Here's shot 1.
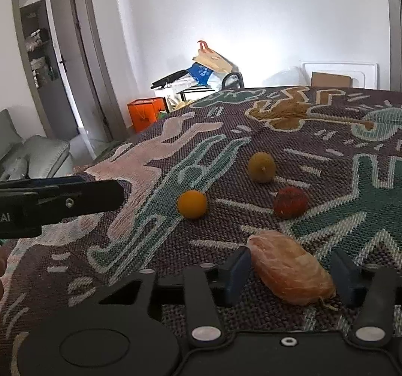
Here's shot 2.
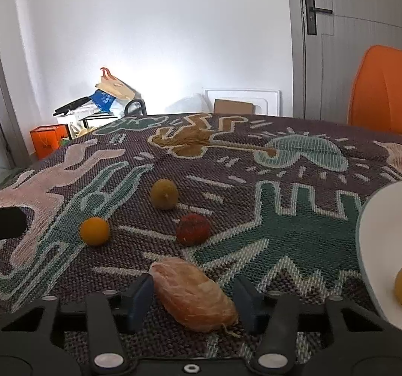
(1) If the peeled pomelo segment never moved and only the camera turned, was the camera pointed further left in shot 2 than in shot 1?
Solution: no
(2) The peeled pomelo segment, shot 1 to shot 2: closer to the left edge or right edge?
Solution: left edge
